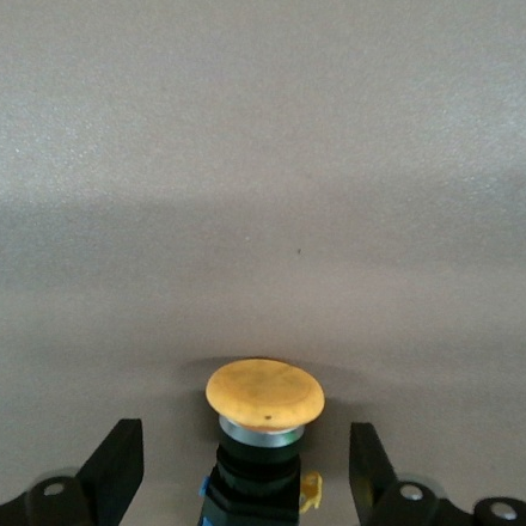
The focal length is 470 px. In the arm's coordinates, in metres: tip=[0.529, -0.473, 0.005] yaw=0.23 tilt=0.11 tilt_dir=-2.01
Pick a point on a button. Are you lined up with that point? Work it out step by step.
Button: pixel (262, 470)
Spot straight below the gripper: (245, 457)
Error right in the picture ≈ 0.007 m
Error up in the picture ≈ 0.004 m
Picture right, in the arm's axes = (cos(yaw), sin(yaw)) = (cos(0.23), sin(0.23)) = (0.974, 0.228)
Picture up, in the arm's axes = (-sin(yaw), cos(yaw)) = (-0.228, 0.974)
Move = error right × picture right + error up × picture up = 0.007 × (0.974, 0.228) + 0.004 × (-0.228, 0.974) = (0.006, 0.005) m
New position = tip + move = (0.529, -0.473) + (0.006, 0.005) = (0.535, -0.468) m
Length of the move = √(0.006² + 0.005²) = 0.008 m
Lined up (within 0.02 m)? 0.008 < 0.02, so yes
